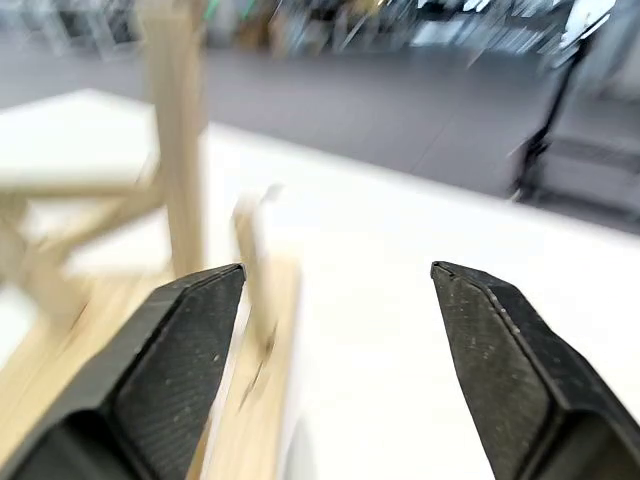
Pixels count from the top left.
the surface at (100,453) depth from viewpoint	2.1 inches
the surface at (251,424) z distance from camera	6.7 inches
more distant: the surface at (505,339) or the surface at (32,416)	The surface at (32,416)
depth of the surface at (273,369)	7.8 inches
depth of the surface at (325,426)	7.5 inches
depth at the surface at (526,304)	2.6 inches
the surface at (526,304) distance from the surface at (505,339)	0.4 inches
